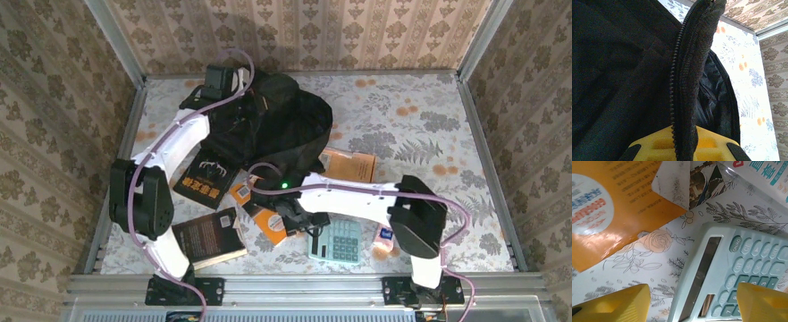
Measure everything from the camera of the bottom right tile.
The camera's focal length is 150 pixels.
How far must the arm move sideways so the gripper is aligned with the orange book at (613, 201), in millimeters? Close to 66 mm left.
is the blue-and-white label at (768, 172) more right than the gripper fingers yes
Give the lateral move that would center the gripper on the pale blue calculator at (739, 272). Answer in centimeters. It's 5.1 cm right.
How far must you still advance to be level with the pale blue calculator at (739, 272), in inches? Approximately 2.2 in.
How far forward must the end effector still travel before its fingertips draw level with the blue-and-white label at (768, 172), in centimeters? 8.2 cm.
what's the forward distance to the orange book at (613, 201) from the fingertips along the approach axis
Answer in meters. About 0.051 m, forward only.
